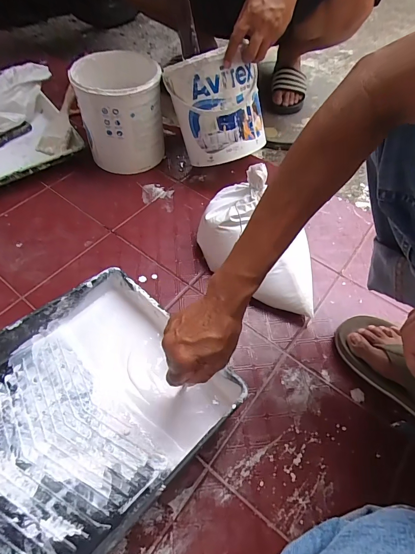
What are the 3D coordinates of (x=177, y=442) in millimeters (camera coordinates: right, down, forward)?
(-37, 204, 404)

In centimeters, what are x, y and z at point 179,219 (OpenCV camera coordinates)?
(-5.8, -11.9, 68.2)

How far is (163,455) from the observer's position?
1.276 ft

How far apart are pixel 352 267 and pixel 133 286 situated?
0.419 meters

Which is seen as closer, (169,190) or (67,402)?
(67,402)

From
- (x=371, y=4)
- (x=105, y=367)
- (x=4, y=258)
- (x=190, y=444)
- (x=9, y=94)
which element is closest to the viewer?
(x=190, y=444)

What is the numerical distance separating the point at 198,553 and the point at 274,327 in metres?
0.315

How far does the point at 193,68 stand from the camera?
1.904ft

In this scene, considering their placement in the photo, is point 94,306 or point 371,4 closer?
point 94,306

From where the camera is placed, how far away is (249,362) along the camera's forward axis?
0.511m

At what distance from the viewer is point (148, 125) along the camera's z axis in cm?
68.4

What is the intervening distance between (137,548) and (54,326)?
29.5cm

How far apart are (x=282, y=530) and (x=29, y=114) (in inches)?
37.44

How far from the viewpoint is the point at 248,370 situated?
503 mm

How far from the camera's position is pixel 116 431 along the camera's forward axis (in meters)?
0.399

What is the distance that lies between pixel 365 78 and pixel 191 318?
25.8 cm

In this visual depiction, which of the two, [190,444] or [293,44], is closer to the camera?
[190,444]

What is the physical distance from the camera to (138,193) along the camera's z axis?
72.1 cm

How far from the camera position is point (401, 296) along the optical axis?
41.1cm

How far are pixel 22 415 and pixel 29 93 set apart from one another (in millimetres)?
751

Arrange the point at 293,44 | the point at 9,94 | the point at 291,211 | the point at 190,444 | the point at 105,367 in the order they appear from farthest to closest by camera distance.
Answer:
the point at 293,44 > the point at 9,94 > the point at 105,367 > the point at 190,444 > the point at 291,211

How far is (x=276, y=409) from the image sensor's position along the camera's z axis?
0.472 metres

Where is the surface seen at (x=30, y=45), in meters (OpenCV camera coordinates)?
(-0.636, -0.834, 1.180)
